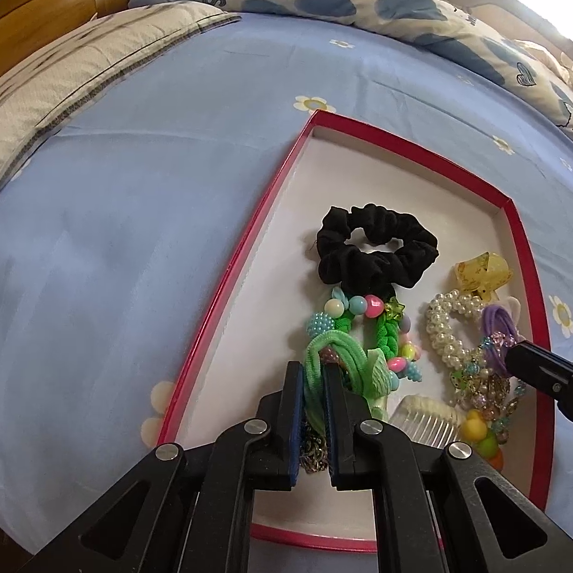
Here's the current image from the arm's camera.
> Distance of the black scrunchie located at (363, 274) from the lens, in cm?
I'd say 14.2 cm.
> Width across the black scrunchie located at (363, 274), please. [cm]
About 6.5 cm, judging by the image.
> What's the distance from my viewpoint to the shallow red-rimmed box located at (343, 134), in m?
Its depth is about 0.229 m.
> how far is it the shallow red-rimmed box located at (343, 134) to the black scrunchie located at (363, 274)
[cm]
They're about 16.0 cm apart.
